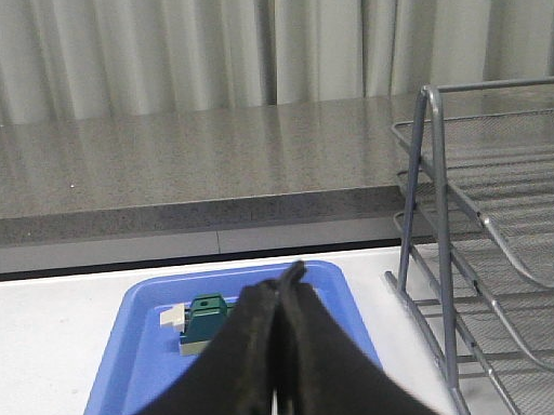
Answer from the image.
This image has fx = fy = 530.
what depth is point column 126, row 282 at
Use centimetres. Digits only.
71.8
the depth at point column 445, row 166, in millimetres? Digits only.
442
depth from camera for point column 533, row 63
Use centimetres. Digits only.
128.3
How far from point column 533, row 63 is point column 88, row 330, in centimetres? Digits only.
117.4
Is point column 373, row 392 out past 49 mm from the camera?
Yes
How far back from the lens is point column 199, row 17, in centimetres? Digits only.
118.2
